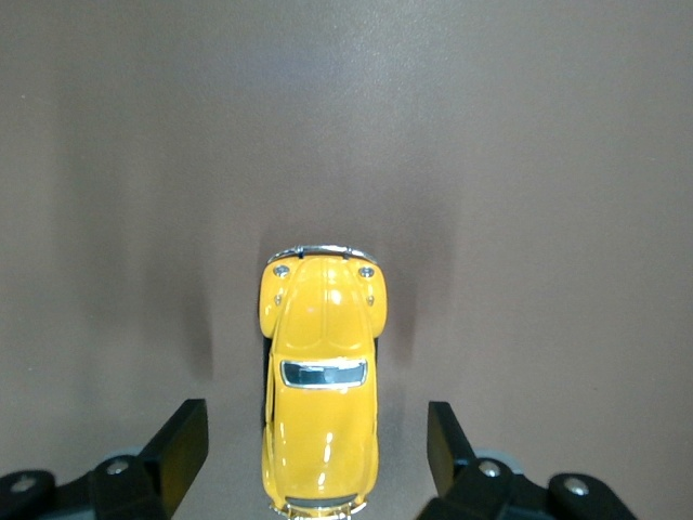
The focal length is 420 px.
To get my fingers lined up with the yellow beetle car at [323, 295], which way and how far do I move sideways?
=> right: 0.2 cm
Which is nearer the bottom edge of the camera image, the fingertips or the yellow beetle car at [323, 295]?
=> the fingertips
